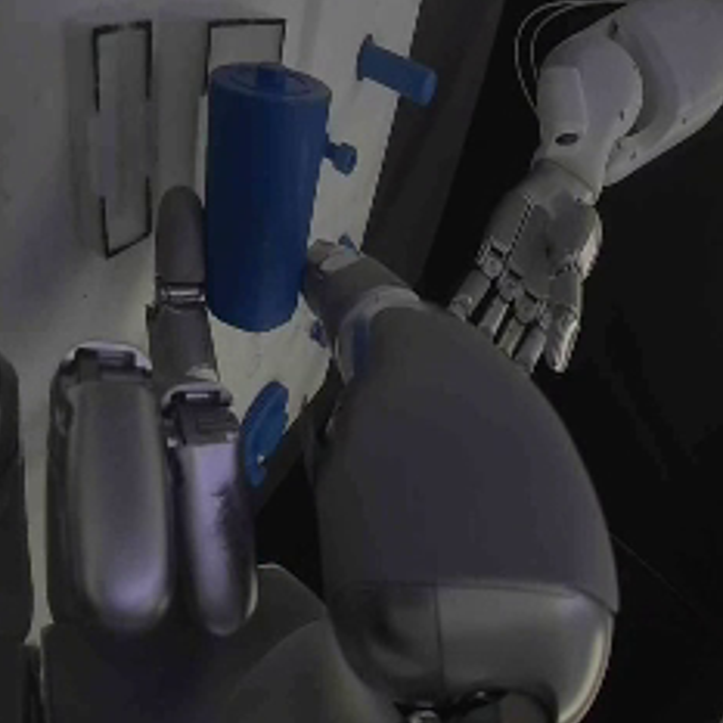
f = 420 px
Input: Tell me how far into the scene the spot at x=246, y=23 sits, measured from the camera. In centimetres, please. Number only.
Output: 12
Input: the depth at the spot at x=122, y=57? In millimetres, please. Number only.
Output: 87
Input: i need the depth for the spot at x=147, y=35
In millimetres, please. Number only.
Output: 91
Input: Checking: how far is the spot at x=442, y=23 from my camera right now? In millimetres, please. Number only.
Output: 311
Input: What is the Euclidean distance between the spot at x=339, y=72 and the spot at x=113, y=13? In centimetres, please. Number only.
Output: 13
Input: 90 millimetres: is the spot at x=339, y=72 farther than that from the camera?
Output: yes
